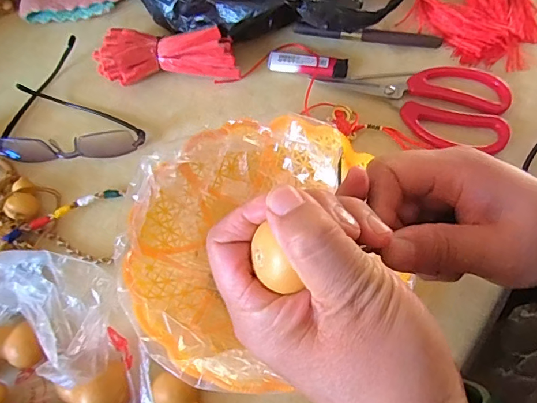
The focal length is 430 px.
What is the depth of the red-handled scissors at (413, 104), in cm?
42.4
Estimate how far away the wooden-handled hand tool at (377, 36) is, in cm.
45.6
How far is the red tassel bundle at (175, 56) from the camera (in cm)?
43.3
